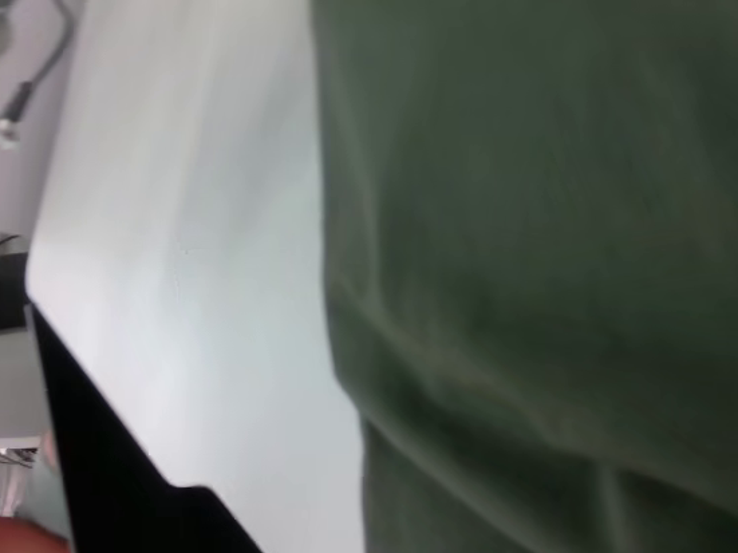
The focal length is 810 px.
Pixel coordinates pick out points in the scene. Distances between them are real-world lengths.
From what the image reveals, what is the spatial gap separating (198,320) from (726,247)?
0.330 metres

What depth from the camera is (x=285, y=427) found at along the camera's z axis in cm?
40.0

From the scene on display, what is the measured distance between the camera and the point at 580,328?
10.51 inches

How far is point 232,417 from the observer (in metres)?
0.443

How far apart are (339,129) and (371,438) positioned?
15.2 cm

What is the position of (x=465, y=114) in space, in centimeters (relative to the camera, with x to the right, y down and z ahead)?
(3.9, -6.5, 32.8)

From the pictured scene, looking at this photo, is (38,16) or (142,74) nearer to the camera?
(142,74)

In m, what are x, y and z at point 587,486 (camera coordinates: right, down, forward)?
(0.069, 0.066, 0.256)

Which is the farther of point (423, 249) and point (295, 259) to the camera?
point (295, 259)

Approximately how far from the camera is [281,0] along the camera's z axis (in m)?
0.462

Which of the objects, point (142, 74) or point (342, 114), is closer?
point (342, 114)

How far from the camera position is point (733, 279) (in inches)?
9.07

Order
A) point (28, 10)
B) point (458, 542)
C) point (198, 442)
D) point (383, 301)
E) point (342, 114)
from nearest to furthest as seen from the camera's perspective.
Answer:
point (458, 542) < point (383, 301) < point (342, 114) < point (198, 442) < point (28, 10)

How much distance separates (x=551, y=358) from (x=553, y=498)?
46 millimetres

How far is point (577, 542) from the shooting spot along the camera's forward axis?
254mm

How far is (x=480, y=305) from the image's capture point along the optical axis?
30.3cm

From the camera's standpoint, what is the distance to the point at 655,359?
24.4 centimetres

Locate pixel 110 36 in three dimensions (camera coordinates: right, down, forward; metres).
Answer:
(-0.218, -0.202, 0.692)

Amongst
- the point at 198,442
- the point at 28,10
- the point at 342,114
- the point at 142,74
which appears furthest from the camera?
the point at 28,10

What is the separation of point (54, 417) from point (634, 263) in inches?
21.48

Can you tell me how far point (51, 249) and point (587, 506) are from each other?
606mm

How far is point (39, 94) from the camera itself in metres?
0.806

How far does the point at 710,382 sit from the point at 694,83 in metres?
0.091
